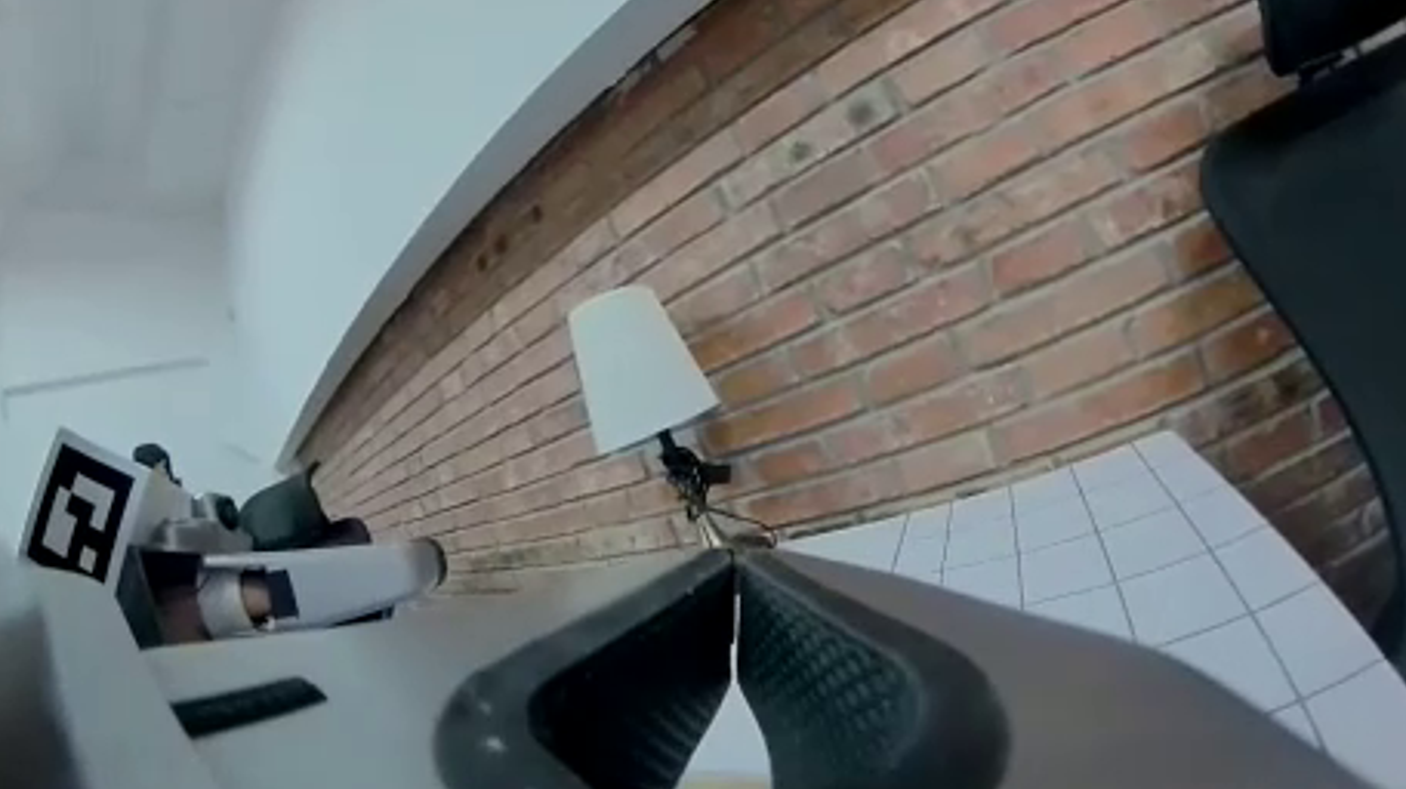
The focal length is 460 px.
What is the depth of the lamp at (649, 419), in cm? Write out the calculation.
True span ≈ 14.7 cm
Edge pixels: (594, 432), (717, 405)
Span in the image = sqrt((717 - 594)^2 + (432 - 405)^2) = 126 px
Distance = focal length * true span / span in the image = 460 * 14.7 / 126 = 53.7 cm
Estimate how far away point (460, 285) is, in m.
0.921
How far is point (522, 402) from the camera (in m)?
0.859
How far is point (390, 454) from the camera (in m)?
1.241
